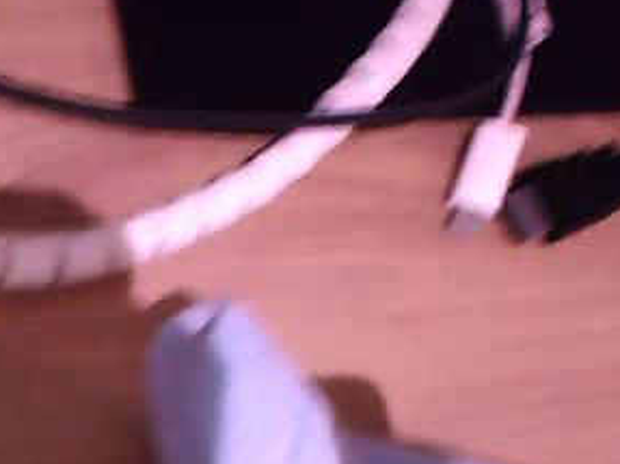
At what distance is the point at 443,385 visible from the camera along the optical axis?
236 millimetres

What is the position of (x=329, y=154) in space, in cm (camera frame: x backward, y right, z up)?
(-25.3, 0.5, 2.0)

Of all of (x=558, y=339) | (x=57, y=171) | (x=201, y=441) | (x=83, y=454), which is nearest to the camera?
(x=201, y=441)

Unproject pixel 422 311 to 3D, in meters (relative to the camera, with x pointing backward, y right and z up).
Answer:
(-0.243, 0.028, -0.020)

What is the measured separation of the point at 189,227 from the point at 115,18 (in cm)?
5.9

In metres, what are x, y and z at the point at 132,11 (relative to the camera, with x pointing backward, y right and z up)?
(-0.240, -0.043, 0.053)

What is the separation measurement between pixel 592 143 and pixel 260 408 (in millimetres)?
160

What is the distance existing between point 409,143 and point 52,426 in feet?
0.397

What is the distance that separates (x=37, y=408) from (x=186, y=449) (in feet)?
0.170

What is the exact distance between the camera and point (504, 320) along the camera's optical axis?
251 millimetres

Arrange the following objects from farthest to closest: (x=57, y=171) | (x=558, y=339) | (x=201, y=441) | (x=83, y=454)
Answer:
(x=558, y=339) → (x=57, y=171) → (x=83, y=454) → (x=201, y=441)

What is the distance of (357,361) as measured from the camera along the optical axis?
0.756ft

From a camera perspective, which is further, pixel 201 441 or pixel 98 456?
pixel 98 456

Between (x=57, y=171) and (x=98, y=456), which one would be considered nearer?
(x=98, y=456)

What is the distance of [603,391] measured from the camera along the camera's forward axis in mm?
253

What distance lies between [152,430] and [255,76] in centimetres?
9.1

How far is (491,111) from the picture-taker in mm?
269

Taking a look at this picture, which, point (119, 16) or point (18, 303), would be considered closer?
point (18, 303)

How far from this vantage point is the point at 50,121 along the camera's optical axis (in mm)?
227

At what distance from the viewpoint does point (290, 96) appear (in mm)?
242

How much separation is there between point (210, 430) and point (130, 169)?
0.089 metres

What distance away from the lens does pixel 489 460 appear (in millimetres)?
231

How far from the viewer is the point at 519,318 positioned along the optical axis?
0.829 ft
